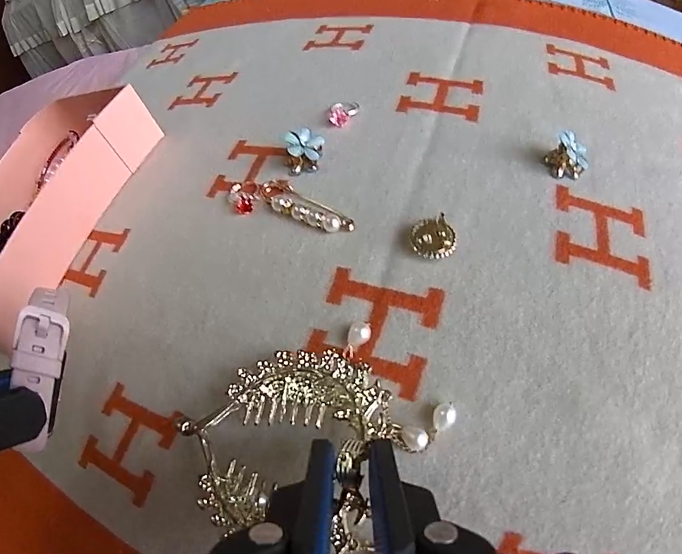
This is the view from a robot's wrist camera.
Is the pearl pin located at (311,217) further back in the scene than the spot at (478,367)? Yes or no?
yes

how far away is the gold pendant located at (432,238) from the camera in this shot
Give it in inches. Use a full sentence.
Along the camera's viewing axis, the gold pendant located at (432,238) is 6.5 inches out.

Range to the spot at (177,208), in inches? Use a full sentence.
Relative to the camera, the spot at (177,208) sits at a depth of 8.6 inches.

How far does the camera sit from the spot at (323,267), in inches? Use a full sentence.
The distance between the lens and the spot at (323,267) is 6.9 inches.

Depth estimate for the spot at (275,404), please. Give it in inches. Tell me briefly.
The depth at the spot at (275,404) is 5.6 inches.

